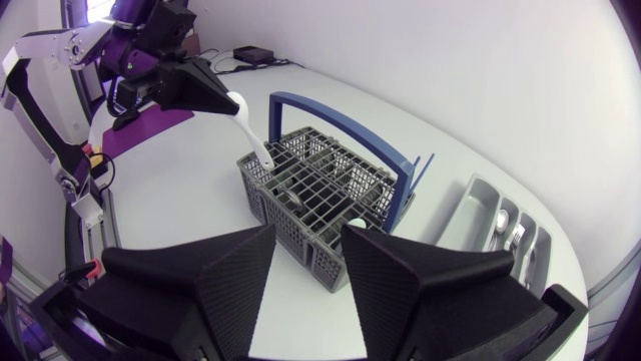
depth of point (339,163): 13.1 in.
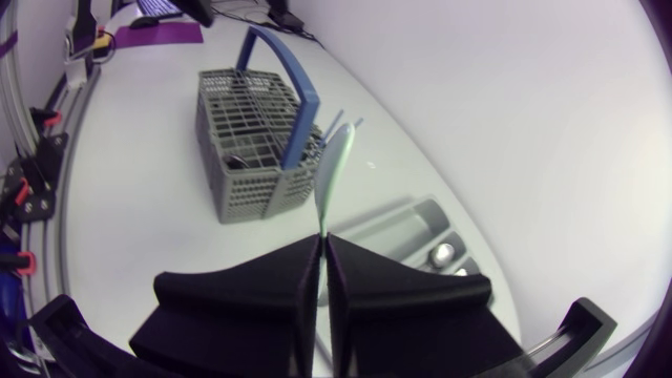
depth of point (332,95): 27.7 in.
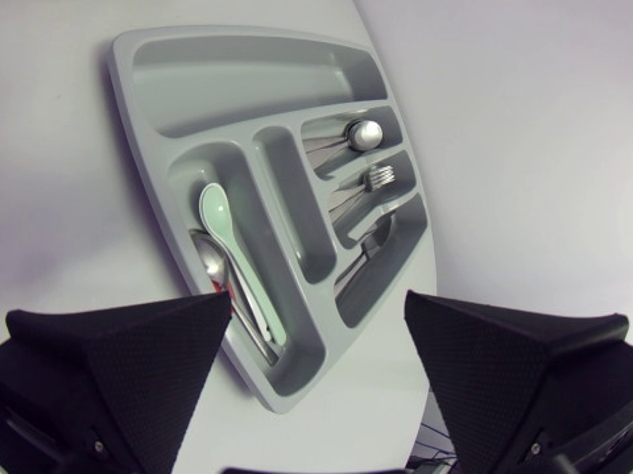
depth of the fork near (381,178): 16.2 in.
